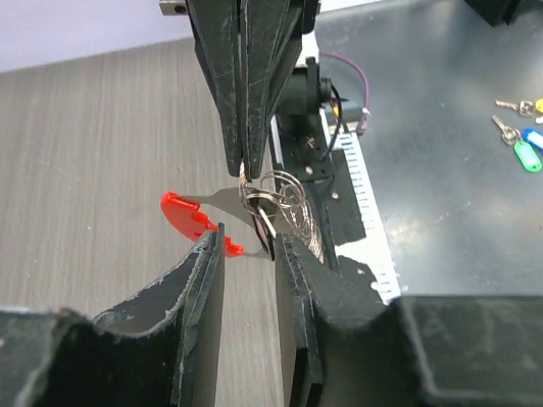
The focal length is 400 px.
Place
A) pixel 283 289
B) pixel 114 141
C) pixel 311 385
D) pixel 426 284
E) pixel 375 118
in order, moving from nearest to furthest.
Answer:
1. pixel 311 385
2. pixel 283 289
3. pixel 426 284
4. pixel 375 118
5. pixel 114 141

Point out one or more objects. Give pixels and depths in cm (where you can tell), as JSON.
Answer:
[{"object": "keyring", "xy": [280, 204]}, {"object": "red strip", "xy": [183, 211], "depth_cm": 22.3}]

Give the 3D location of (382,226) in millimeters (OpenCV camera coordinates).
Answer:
(151, 32, 552)

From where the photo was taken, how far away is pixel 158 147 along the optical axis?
0.652 meters

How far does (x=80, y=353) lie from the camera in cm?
3.4

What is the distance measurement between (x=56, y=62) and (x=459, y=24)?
2.493 ft

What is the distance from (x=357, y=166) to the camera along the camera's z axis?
1.952 ft

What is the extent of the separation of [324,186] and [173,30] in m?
0.446

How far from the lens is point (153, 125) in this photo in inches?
26.48

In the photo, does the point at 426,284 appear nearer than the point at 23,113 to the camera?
Yes

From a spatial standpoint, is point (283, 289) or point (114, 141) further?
point (114, 141)

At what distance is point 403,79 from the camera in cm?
65.5

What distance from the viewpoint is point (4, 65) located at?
798 millimetres

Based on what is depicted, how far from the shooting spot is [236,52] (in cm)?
15.2

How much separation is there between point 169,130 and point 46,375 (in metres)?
0.668

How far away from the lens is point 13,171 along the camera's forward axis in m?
0.664

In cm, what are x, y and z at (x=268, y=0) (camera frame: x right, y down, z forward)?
(-0.1, -7.3, 14.1)

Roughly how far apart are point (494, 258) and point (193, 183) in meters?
0.429
